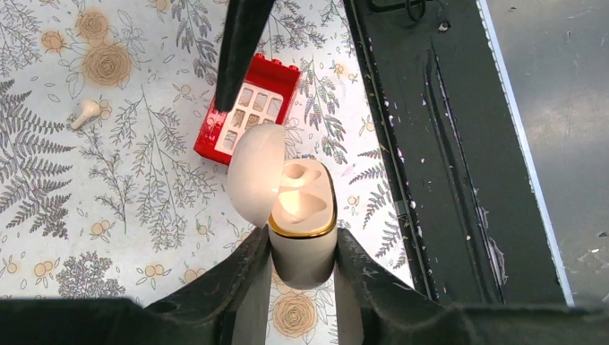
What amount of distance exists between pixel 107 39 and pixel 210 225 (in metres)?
0.202

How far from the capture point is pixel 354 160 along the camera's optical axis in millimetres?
365

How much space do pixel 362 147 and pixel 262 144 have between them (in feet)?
0.810

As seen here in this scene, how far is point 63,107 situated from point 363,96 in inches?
11.06

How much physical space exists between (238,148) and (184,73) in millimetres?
268

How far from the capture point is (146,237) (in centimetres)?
34.5

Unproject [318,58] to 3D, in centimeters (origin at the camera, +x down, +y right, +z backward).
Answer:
(-11.0, 1.4, -37.8)

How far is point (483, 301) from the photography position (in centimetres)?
35.1

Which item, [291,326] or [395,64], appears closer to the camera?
[291,326]

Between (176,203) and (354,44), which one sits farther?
(354,44)

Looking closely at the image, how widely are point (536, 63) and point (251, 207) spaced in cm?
38.6

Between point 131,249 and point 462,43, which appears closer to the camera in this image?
point 131,249

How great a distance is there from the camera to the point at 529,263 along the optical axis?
356mm

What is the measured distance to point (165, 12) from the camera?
0.377 m

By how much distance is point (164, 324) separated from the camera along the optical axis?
41 mm

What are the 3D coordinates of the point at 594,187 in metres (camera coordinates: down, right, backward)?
(0.015, 0.284, -0.371)

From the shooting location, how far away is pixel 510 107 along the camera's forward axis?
37.8 centimetres

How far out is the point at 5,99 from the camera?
35.6 centimetres

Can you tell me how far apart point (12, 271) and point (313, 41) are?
34.5 cm

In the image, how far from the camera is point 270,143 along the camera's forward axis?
133mm

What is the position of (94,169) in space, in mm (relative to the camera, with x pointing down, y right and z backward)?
(-2, -192, -351)
